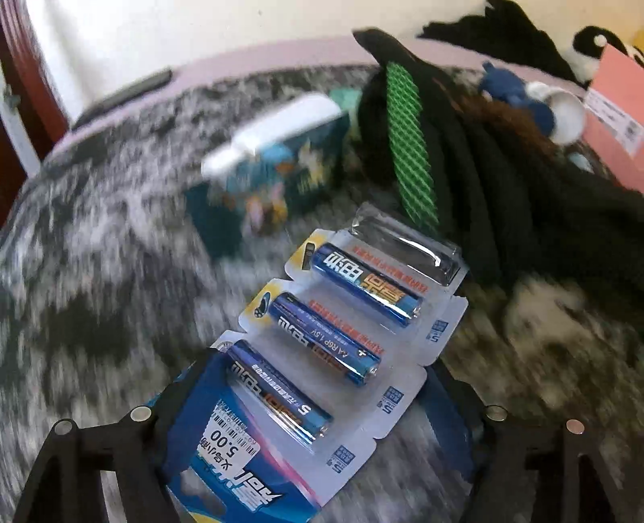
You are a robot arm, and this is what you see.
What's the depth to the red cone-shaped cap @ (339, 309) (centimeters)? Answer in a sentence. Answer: I can't see the red cone-shaped cap here.
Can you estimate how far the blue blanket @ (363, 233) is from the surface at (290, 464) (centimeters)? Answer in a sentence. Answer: I don't see the blue blanket anywhere in the frame.
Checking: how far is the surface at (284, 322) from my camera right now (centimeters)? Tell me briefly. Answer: About 10.2 cm.
